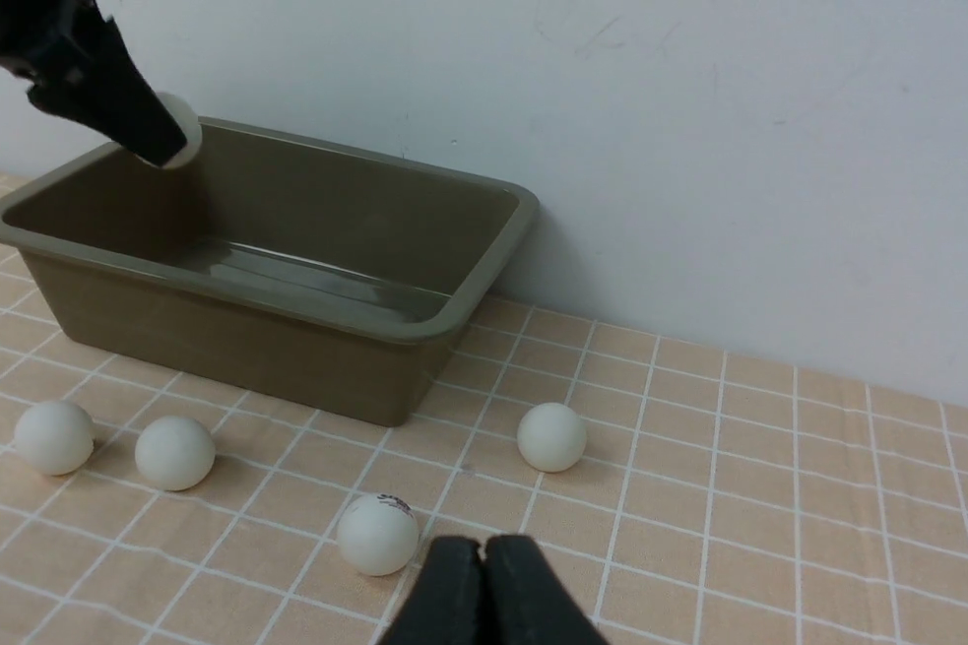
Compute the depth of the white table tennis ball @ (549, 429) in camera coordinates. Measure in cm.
50.6
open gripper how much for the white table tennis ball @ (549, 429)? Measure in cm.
3.9
